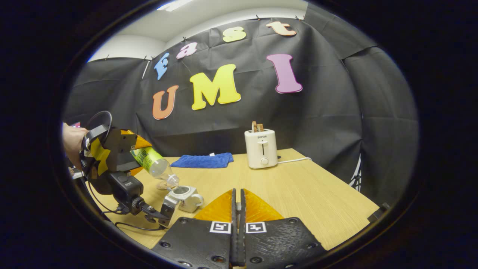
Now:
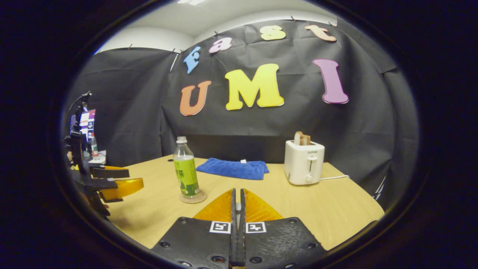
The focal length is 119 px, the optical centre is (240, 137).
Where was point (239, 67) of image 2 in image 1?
[202, 70]
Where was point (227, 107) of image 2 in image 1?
[193, 108]
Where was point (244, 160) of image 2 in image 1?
[212, 154]
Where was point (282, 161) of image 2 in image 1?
[245, 150]
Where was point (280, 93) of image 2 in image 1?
[237, 89]
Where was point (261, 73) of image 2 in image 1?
[220, 74]
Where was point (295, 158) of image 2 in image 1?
[248, 144]
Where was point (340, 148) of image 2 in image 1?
[301, 133]
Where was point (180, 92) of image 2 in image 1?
[152, 98]
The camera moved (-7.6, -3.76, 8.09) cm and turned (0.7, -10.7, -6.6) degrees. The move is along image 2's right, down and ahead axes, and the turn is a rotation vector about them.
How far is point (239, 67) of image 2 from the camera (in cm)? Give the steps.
In image 1: (202, 70)
Lens distortion: too large to triangulate
Depth ≈ 67.6 cm
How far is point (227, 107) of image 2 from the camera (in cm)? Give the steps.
In image 1: (193, 108)
Lens distortion: too large to triangulate
Depth ≈ 72.2 cm
